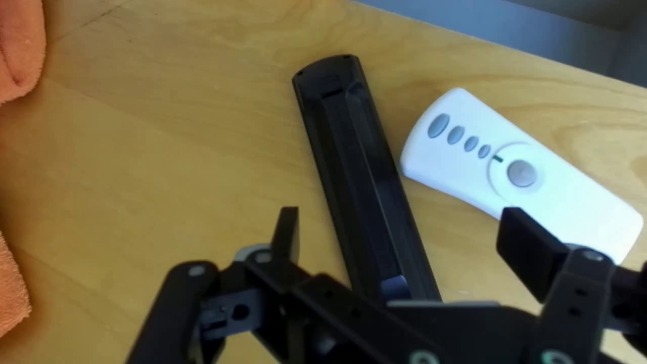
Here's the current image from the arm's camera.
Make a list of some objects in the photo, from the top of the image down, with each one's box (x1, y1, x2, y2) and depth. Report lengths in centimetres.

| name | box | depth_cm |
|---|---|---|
| orange towel | [0, 0, 45, 337] | 29.6 |
| black remote control | [293, 55, 440, 303] | 21.2 |
| white remote control | [400, 88, 643, 264] | 21.1 |

